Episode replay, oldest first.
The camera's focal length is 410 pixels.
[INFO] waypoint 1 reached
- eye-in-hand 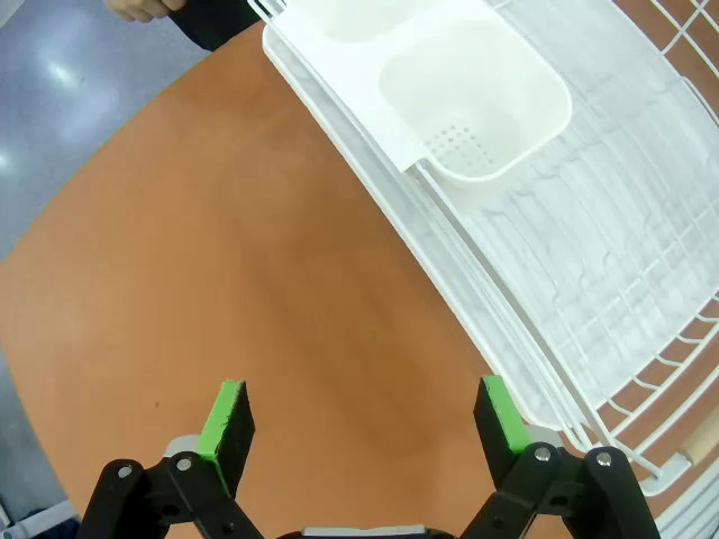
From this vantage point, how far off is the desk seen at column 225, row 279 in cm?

I'd estimate 31.4cm.

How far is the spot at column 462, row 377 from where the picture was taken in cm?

It's about 28.4cm away.

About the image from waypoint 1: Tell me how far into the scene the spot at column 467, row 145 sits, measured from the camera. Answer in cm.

Somewhere near 28.0cm.

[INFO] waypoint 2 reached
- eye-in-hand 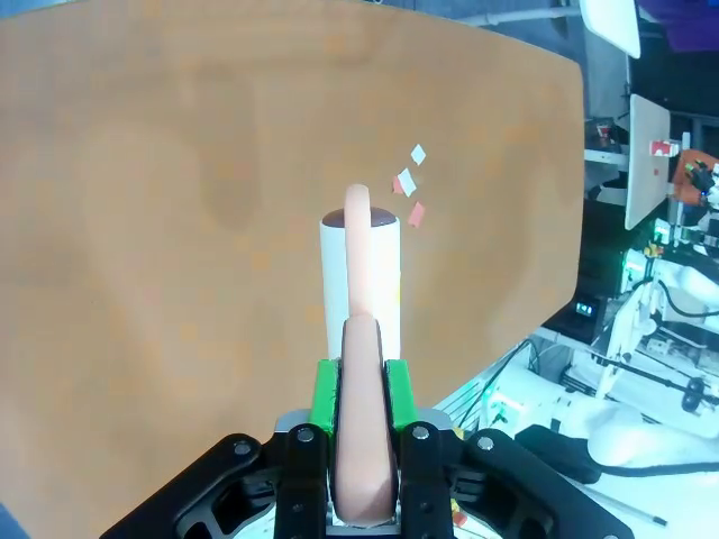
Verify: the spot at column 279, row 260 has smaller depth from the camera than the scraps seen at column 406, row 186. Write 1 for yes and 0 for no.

1

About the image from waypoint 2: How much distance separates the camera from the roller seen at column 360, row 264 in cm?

The depth is 16.6cm.

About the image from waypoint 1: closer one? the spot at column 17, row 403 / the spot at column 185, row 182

the spot at column 185, row 182

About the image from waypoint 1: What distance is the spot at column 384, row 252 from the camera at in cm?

About 30.1cm from the camera.

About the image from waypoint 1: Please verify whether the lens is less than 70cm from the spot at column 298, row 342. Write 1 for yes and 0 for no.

1

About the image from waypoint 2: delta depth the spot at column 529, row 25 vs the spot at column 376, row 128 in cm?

Depth difference is 151.8cm.

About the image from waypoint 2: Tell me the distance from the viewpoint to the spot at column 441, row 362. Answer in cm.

Looks like 63.1cm.

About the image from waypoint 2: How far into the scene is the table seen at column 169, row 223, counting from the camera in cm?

32.4cm or so.

